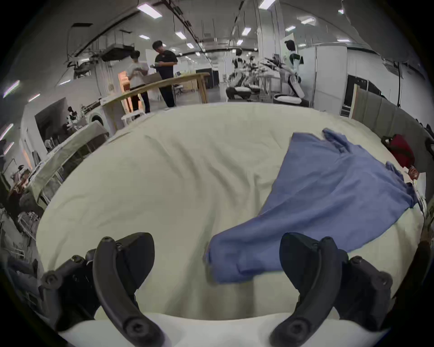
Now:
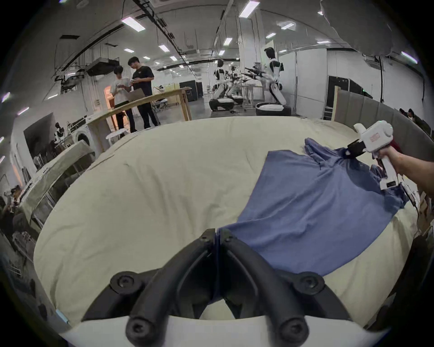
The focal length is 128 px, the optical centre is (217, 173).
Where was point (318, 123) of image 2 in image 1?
[336, 117]
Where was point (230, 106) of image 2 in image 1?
[247, 95]
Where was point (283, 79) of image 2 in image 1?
[302, 73]
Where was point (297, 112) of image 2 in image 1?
[314, 106]
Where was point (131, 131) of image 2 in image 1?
[147, 112]
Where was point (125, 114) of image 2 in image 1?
[139, 99]
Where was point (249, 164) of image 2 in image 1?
[276, 142]
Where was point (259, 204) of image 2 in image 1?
[289, 176]
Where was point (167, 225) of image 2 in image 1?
[196, 190]
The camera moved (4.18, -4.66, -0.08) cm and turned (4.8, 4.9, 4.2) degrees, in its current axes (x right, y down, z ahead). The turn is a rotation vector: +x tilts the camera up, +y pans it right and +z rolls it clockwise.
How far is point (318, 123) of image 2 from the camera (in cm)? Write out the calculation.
Match in image 1: (336, 117)
Lens distortion: too large to triangulate
Depth ≈ 77.3 cm
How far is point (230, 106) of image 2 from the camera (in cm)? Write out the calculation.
Match in image 1: (247, 95)
Lens distortion: too large to triangulate
Depth ≈ 328.4 cm
